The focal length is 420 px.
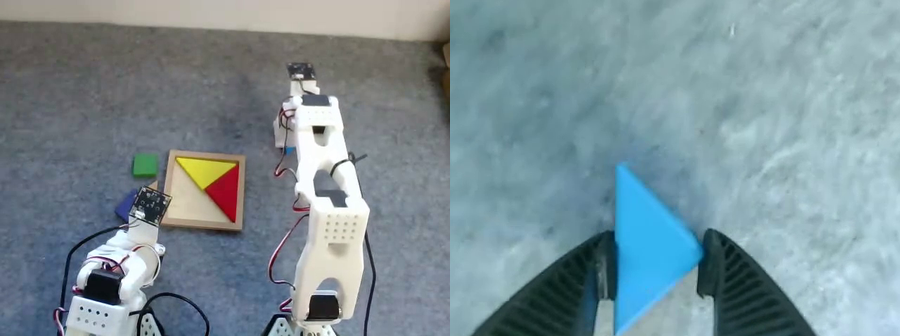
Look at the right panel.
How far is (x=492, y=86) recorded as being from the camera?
12.9cm

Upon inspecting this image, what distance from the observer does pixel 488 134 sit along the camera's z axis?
132mm

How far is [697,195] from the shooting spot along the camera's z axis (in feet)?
0.46

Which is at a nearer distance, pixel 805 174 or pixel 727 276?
pixel 727 276

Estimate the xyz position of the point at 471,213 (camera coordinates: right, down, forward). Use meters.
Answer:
(-0.066, 0.015, 0.136)

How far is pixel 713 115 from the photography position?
134 mm

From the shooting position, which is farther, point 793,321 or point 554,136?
point 554,136

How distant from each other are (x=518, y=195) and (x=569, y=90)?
3.8 centimetres

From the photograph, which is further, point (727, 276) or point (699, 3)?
point (699, 3)

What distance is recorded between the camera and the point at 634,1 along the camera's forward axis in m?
0.13

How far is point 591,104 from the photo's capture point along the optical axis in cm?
13.2

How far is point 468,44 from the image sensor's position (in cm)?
12.6

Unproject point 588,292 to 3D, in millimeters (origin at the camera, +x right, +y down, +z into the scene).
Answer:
(-21, 29, 100)

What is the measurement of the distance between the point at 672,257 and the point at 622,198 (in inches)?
0.84

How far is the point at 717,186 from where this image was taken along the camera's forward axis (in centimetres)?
13.8

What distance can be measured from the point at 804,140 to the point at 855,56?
0.096ft

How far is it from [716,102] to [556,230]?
0.219 ft

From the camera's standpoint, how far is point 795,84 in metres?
0.13

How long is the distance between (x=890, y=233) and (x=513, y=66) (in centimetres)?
13.1

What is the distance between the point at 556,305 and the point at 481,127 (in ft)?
0.22

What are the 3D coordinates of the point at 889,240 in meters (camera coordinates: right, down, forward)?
(0.070, 0.024, 0.143)
